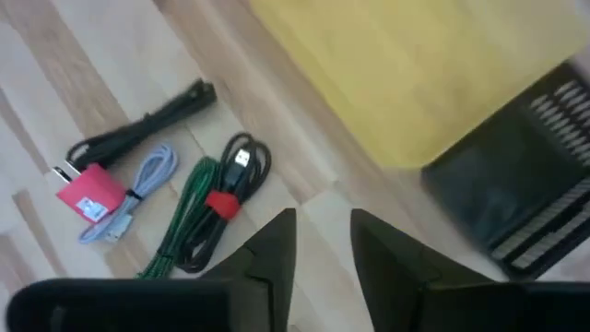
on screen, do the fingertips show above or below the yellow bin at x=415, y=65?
below
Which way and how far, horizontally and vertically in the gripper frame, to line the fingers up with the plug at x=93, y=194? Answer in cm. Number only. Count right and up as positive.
[-17.9, -5.2]
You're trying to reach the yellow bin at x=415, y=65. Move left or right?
right
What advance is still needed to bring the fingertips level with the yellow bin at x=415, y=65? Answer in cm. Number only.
21.8
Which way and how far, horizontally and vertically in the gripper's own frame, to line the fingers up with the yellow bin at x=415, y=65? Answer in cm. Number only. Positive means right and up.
[10.8, 4.8]
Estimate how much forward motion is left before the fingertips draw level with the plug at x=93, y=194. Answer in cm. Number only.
12.8
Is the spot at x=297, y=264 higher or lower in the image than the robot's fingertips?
lower
